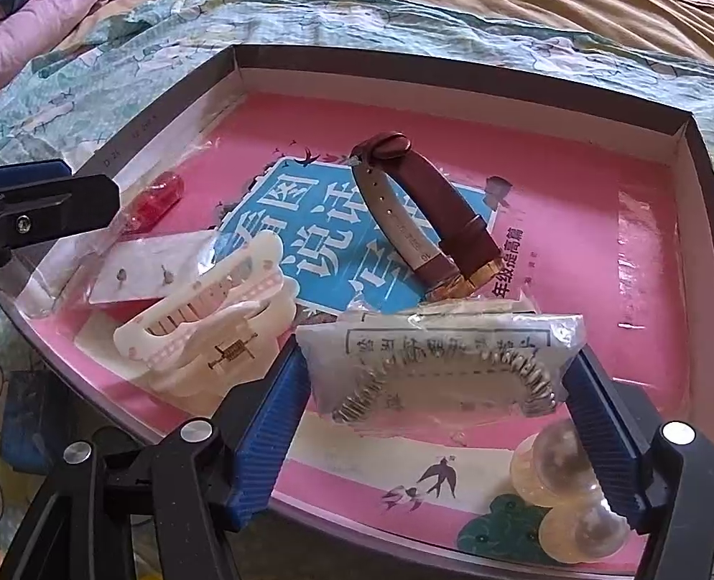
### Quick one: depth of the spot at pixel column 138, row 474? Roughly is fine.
3 in

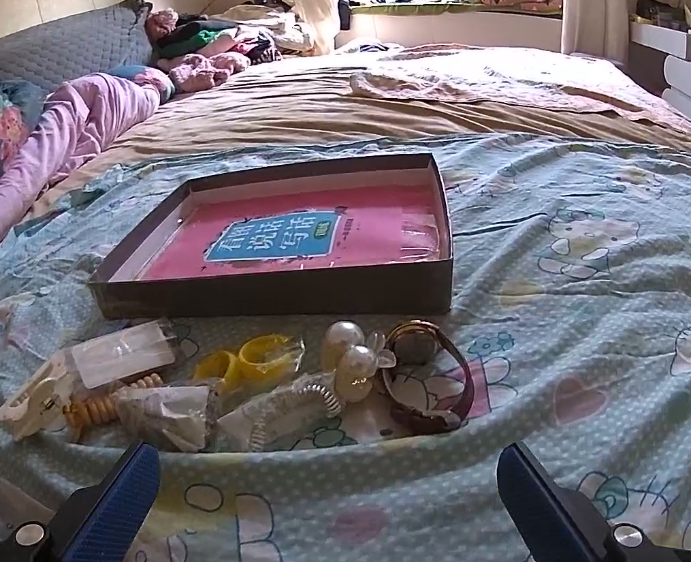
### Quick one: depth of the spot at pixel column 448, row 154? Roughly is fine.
21 in

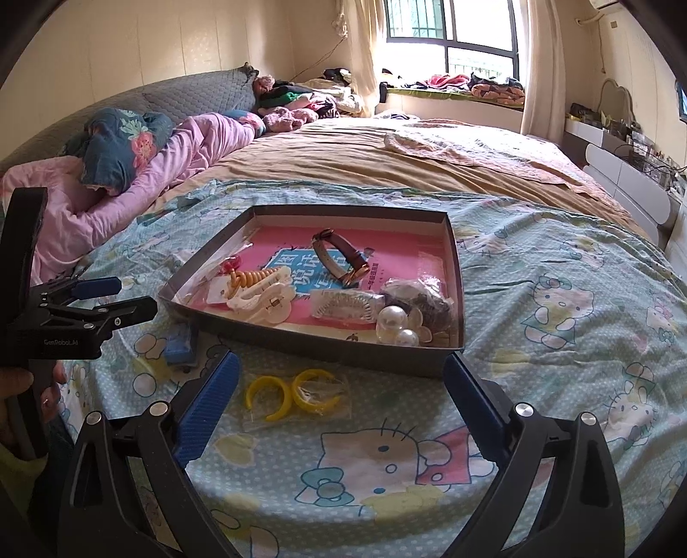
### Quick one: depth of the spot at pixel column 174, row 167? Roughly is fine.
28 in

